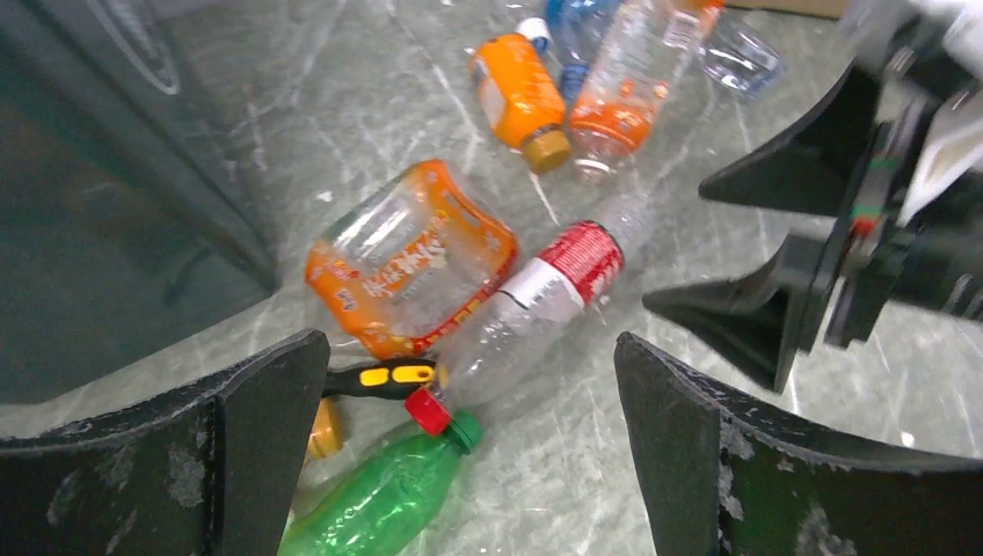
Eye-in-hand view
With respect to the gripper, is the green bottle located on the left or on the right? Left.
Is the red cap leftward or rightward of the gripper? Left.
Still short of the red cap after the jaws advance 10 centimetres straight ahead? Nope.
